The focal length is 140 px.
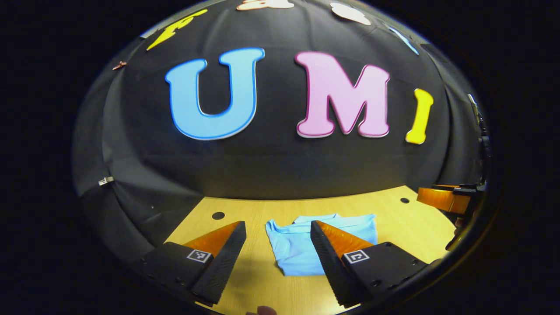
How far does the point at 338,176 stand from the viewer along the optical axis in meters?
0.476

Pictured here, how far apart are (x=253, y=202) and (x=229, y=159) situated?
25.2 cm

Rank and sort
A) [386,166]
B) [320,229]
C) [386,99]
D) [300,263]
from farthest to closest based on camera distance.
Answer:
[386,166] → [386,99] → [300,263] → [320,229]

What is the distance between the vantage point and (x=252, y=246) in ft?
1.113

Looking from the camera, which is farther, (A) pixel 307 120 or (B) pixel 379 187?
(B) pixel 379 187

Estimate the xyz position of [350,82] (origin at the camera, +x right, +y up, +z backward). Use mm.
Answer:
(220, 267, -323)

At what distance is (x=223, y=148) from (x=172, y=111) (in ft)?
0.786

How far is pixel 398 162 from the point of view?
0.431 metres

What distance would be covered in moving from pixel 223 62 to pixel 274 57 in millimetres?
153

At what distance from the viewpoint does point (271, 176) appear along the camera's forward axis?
48.5cm

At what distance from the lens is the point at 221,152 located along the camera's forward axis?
428 mm

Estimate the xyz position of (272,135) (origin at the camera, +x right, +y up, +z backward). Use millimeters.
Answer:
(-17, 80, -403)

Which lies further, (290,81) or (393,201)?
(393,201)

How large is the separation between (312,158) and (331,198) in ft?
0.850

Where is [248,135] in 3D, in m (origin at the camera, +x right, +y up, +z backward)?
(-0.089, 0.082, -0.401)

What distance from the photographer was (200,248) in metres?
0.077

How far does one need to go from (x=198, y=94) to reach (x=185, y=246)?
43.4cm

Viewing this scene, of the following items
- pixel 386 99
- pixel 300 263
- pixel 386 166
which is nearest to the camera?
pixel 300 263

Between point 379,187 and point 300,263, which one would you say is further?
point 379,187

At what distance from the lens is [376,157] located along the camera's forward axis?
0.422 meters

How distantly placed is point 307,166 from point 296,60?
382mm

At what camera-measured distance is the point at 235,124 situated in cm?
37.9

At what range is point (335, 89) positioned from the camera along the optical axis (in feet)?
1.106
